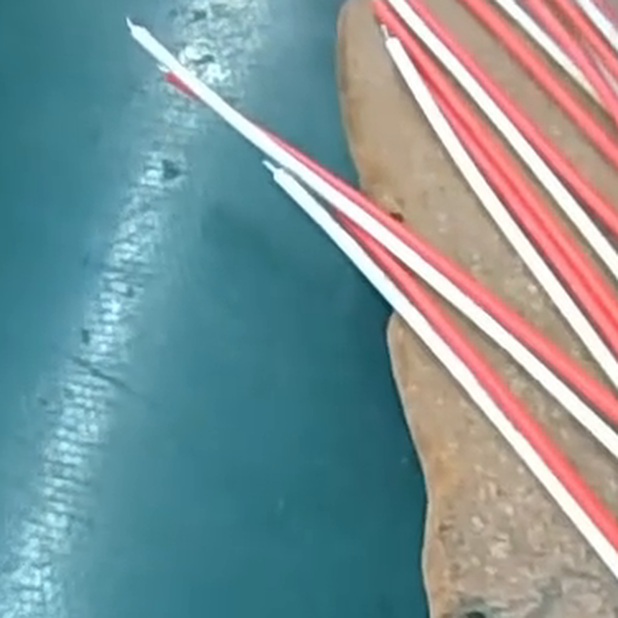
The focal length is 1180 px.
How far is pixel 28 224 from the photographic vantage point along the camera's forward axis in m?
0.219

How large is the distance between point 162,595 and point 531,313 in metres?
0.071

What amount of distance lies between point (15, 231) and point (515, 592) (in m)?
0.114

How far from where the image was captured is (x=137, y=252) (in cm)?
21.4

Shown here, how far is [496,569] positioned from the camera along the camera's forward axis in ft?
0.516

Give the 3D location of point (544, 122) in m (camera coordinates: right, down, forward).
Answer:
(0.038, -0.030, 0.188)

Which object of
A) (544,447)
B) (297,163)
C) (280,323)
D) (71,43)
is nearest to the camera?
(544,447)

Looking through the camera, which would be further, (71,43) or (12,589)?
(71,43)

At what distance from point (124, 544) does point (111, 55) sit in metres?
0.098

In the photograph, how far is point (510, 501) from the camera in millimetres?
161

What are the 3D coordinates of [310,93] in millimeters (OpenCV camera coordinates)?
(0, -41, 222)

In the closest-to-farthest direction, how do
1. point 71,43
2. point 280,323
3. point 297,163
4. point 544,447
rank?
1. point 544,447
2. point 297,163
3. point 280,323
4. point 71,43

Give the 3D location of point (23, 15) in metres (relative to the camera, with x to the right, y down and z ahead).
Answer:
(-0.059, -0.061, 0.241)

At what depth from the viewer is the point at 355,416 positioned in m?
0.198

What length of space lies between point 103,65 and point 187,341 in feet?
0.208

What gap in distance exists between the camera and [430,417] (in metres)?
0.168

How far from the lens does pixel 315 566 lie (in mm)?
187

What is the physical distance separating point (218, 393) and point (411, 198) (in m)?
0.048

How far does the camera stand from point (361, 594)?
0.185 meters

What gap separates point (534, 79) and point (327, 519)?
0.078 m

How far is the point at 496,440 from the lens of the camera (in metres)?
0.165

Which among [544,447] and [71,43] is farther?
[71,43]

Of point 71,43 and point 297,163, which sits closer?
point 297,163
